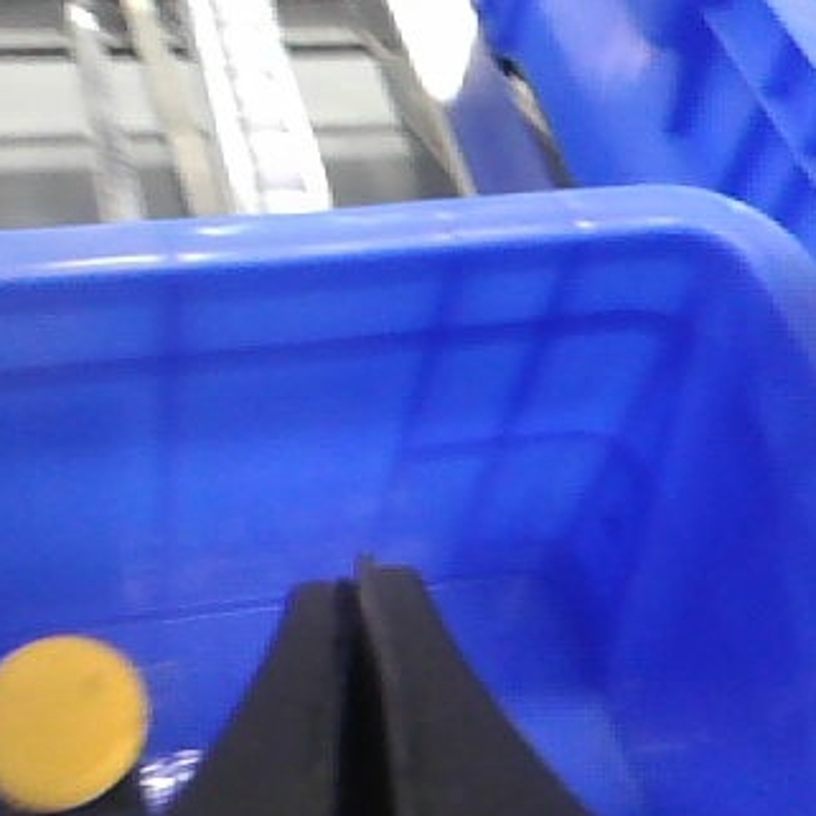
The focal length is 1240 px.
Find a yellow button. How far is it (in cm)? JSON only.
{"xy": [62, 710], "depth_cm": 27.7}
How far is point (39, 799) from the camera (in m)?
0.268
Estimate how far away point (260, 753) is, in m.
0.083
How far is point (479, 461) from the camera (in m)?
0.342
